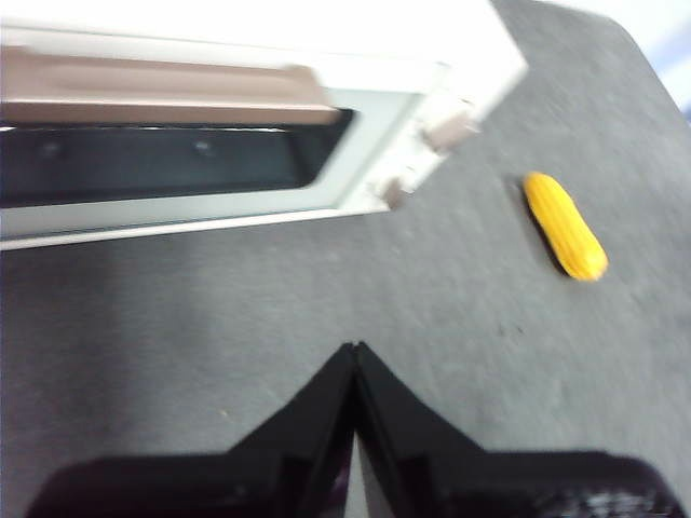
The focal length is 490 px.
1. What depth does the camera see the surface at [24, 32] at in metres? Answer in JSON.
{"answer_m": 0.172}
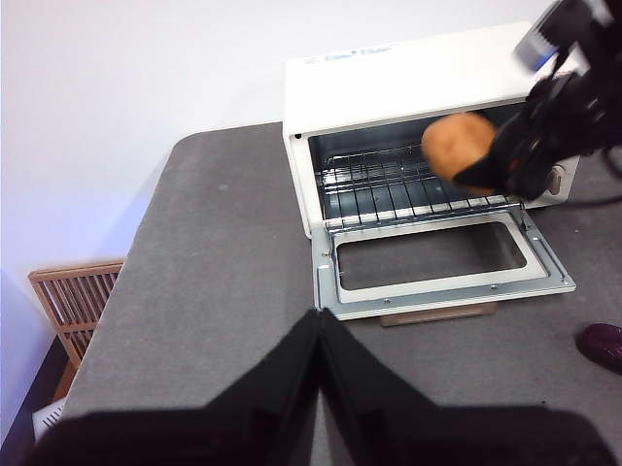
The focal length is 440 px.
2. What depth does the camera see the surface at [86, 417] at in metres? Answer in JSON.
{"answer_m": 0.057}
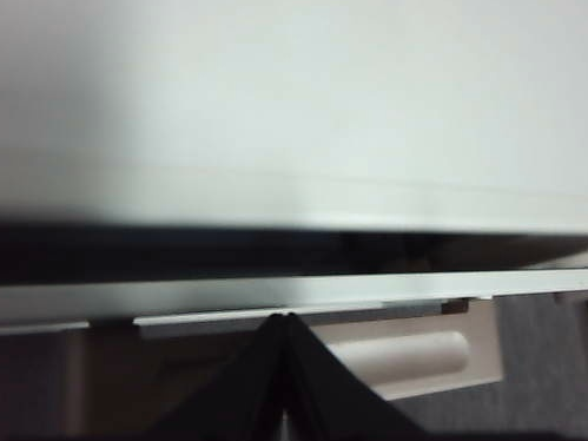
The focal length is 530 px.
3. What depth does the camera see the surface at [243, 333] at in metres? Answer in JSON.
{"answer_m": 0.175}
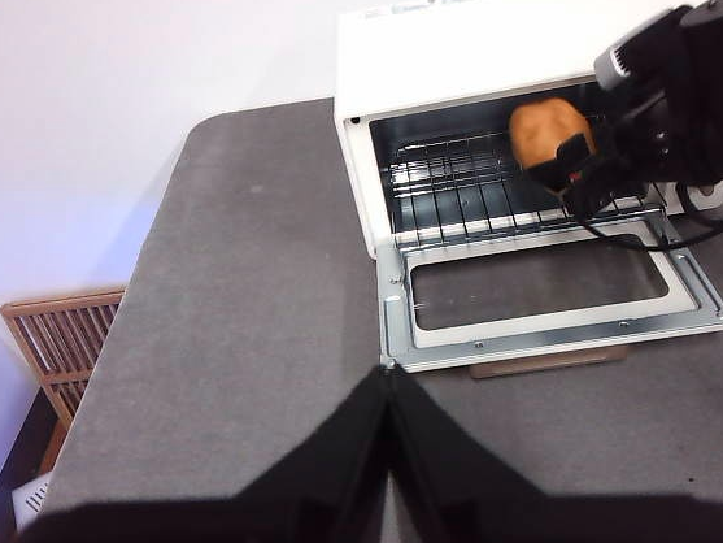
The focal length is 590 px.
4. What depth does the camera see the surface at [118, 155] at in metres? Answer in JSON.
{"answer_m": 1.024}
